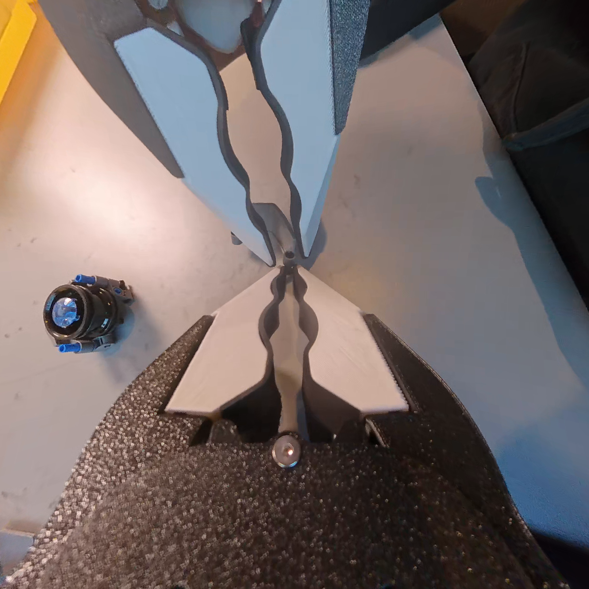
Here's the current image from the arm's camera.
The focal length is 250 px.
am i right that the surface at (173, 123) is further from camera than the surface at (446, 290)
A: No
B: Yes
Answer: A
Determine whether the surface at (438, 43) is positioned at a distance of less than 500 mm from the camera.
A: No
B: Yes
Answer: B
what is distance between the surface at (512, 221) and the surface at (438, 43)
A: 271 mm
B: 172 mm
Answer: B
depth check: the surface at (160, 85) beyond the surface at (512, 221)?
A: Yes
B: No
Answer: B
How do the surface at (131, 33) and the surface at (113, 531) compare, which is closer to the camera?
A: the surface at (113, 531)
B: the surface at (131, 33)
Answer: A
